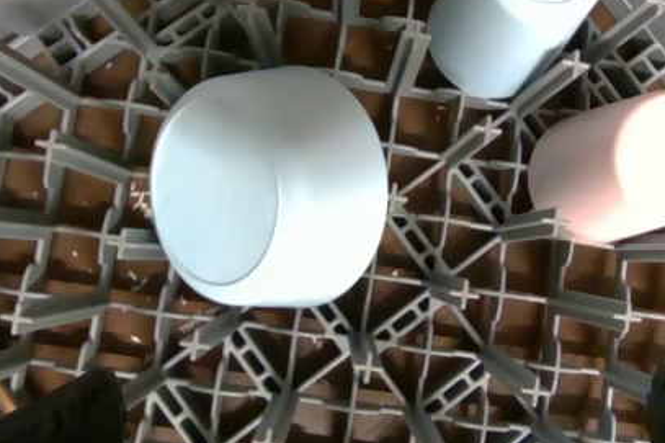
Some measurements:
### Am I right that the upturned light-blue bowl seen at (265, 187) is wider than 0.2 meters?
No.

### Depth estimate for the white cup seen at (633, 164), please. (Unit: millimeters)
The depth is 222 millimeters.

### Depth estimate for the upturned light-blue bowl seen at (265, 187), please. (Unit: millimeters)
Approximately 208 millimeters.

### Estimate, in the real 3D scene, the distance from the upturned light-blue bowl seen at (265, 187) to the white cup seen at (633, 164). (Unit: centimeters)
About 15.2 centimeters.

